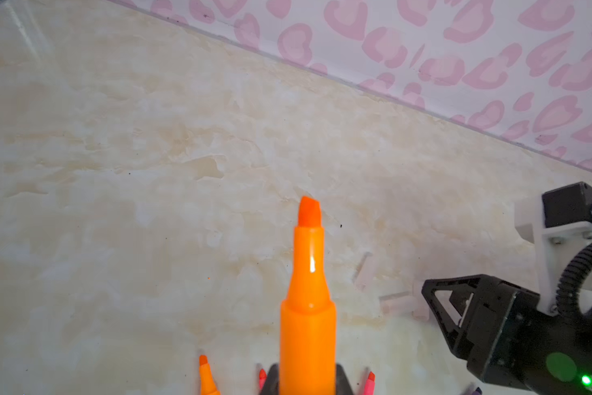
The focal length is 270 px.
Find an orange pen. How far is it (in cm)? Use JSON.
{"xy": [307, 318], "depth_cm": 6.6}
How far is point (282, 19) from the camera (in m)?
0.409
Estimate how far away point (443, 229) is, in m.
0.362
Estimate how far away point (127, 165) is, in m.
0.271
